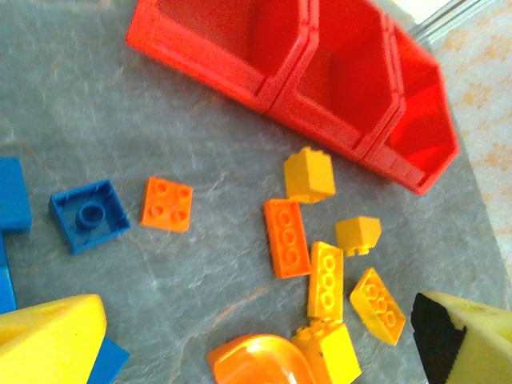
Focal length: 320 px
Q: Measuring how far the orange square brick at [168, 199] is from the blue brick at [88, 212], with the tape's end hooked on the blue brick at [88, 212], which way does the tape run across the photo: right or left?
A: right
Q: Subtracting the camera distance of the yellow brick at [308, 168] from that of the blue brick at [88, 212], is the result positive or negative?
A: negative
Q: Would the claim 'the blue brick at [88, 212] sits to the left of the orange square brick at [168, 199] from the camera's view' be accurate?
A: yes
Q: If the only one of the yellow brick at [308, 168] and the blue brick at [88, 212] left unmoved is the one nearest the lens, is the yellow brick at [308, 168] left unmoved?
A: no
